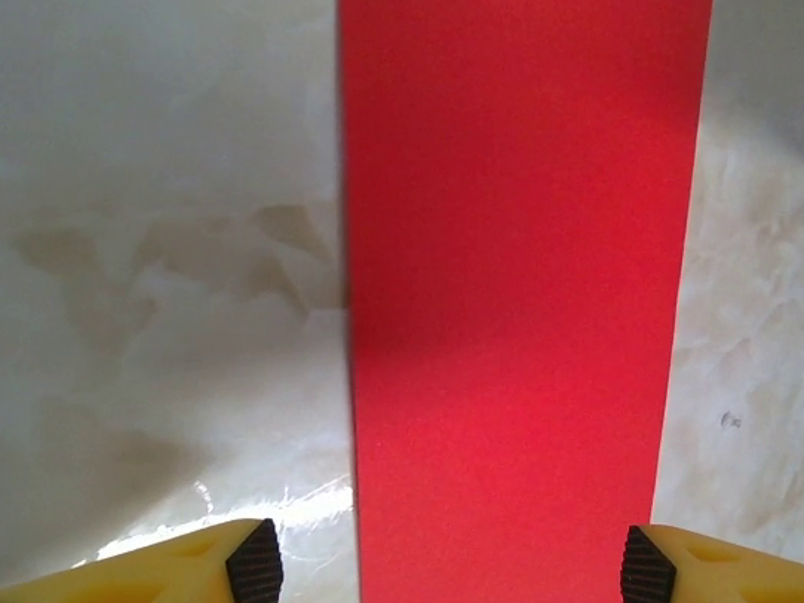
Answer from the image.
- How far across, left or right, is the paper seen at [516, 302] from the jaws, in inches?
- right by 0.6in
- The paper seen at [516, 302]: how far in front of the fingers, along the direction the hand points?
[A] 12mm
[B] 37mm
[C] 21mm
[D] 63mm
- [D]
